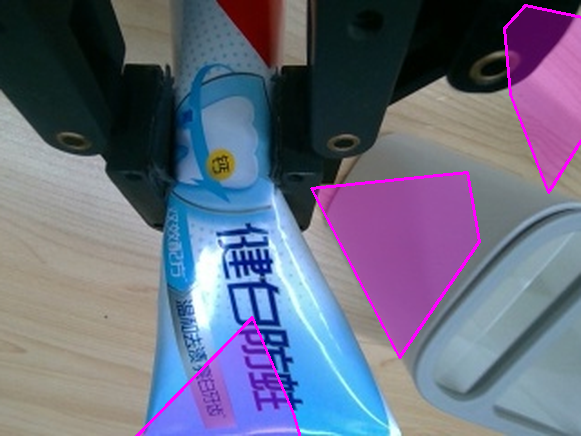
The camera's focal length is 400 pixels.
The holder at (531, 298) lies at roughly 135 mm from the camera.
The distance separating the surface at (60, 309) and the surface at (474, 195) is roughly 213 mm.
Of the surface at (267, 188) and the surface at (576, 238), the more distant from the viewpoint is the surface at (576, 238).
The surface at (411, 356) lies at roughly 126 mm from the camera.
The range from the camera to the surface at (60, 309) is 212 mm.
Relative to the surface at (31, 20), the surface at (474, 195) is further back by 85 mm.
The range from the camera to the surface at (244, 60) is 83 mm.
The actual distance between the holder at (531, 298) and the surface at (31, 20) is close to 151 mm.
